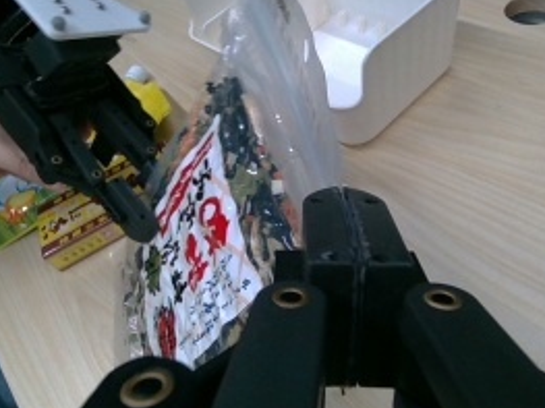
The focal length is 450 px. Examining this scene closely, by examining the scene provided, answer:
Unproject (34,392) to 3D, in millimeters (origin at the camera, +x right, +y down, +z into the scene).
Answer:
(-159, 126, 311)

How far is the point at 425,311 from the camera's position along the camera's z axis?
0.223 feet

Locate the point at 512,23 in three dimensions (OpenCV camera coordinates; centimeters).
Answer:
(21.7, -16.3, 39.0)

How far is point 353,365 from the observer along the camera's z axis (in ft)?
0.268

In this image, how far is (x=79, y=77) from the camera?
0.279 m

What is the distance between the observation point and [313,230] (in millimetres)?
91

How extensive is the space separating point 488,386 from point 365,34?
42.6 centimetres

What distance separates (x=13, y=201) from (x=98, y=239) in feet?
0.344

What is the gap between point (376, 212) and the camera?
0.103 m

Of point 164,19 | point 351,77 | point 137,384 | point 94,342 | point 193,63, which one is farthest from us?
point 164,19

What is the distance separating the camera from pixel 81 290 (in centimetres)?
35.0

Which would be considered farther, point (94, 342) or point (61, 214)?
point (61, 214)

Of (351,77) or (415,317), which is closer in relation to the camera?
(415,317)

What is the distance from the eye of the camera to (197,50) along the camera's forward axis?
50.8cm

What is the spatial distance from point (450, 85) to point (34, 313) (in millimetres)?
375

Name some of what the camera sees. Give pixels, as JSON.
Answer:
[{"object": "bag", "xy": [208, 222]}]

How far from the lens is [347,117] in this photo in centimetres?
31.7

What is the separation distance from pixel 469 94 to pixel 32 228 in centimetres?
38.9
